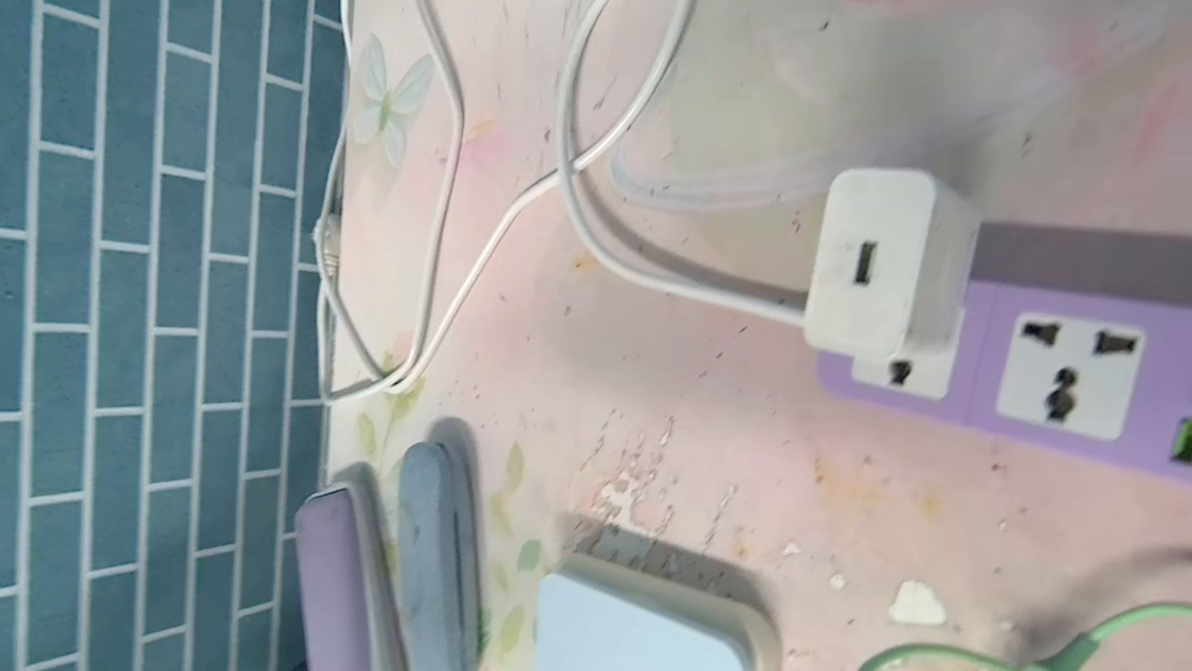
What width must the gripper clear to close on the adapter at (896, 227)? Roughly is fine.
About 5 centimeters.
I want to know how far the adapter at (896, 227) is from the camera. Roughly is fine.
About 21 centimeters.
